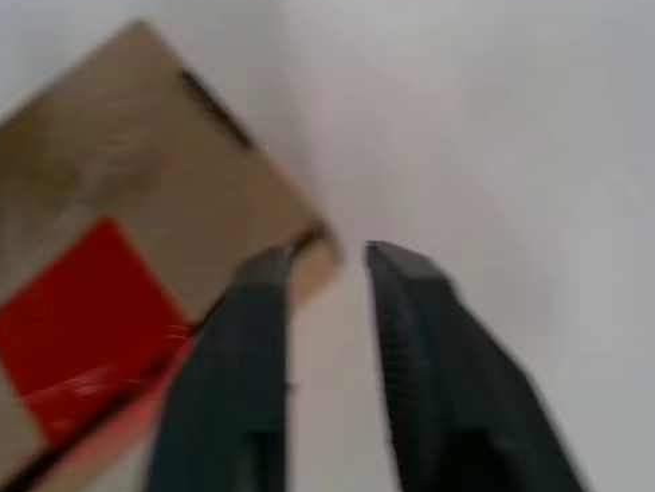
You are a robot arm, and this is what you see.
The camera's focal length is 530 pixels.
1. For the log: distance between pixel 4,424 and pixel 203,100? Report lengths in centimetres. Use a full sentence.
A straight line from pixel 4,424 to pixel 203,100 would be 9.5 cm long.
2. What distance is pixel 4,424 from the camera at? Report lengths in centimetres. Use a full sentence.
Pixel 4,424 sits 12.5 cm from the camera.
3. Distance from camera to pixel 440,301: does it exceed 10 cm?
no
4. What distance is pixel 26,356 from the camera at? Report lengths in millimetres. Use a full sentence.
The distance between the lens and pixel 26,356 is 130 mm.
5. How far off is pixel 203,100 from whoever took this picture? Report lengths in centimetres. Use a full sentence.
Along the camera's viewing axis, pixel 203,100 is 14.4 cm out.
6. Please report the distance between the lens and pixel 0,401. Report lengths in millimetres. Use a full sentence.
From where the picture was taken, pixel 0,401 is about 127 mm away.
